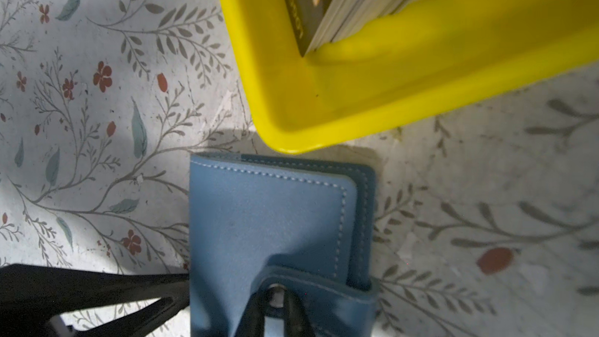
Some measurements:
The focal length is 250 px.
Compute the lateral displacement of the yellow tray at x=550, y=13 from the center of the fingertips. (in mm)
Estimate: 77 millimeters right.
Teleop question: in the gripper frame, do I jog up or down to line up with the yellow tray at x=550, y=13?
Shift up.
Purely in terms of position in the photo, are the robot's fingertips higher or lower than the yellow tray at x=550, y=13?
In the photo, the robot's fingertips appear lower than the yellow tray at x=550, y=13.
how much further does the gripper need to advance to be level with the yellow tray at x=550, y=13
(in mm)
Estimated 19 millimeters.
